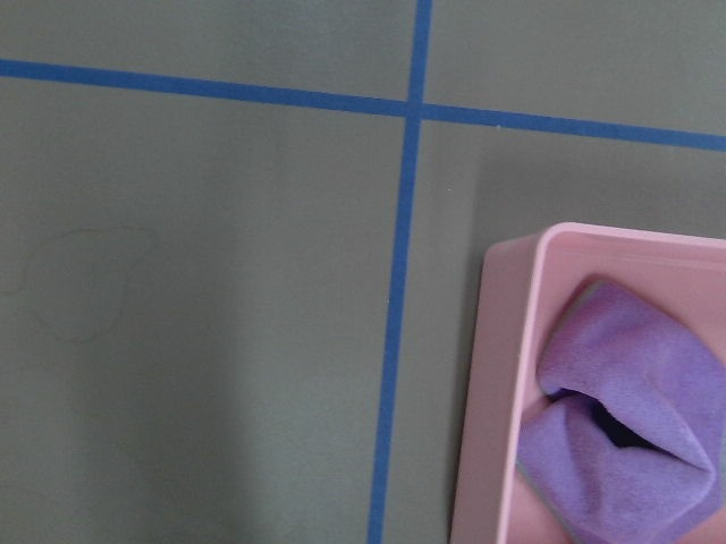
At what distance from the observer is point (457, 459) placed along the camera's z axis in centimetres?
35.3

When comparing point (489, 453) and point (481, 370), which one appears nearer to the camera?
point (489, 453)

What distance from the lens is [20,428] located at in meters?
0.324

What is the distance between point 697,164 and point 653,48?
84 millimetres

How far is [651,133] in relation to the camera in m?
0.354

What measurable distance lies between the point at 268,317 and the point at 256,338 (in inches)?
0.59

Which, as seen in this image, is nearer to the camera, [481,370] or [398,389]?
[481,370]

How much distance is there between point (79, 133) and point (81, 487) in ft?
0.725

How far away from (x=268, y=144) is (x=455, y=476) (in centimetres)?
25.1

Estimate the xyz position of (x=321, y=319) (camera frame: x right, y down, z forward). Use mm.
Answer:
(-28, 31, 337)

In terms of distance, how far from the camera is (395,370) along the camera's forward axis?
345 mm

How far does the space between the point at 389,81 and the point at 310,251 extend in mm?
119

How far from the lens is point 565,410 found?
1.098ft

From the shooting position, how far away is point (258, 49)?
1.064ft

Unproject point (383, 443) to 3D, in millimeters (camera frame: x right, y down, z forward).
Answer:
(13, 115, 347)

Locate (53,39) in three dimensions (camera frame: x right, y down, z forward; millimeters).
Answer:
(-186, -138, 312)

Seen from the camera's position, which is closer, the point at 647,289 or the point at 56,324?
the point at 56,324

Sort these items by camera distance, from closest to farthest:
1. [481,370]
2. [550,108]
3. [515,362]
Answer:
[515,362] → [481,370] → [550,108]

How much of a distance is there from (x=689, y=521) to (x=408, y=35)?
37.1cm

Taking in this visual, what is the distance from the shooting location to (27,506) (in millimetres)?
327

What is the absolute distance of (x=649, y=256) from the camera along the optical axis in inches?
13.67

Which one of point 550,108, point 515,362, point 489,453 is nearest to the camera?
point 515,362

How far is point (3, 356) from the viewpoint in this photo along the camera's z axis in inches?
12.61
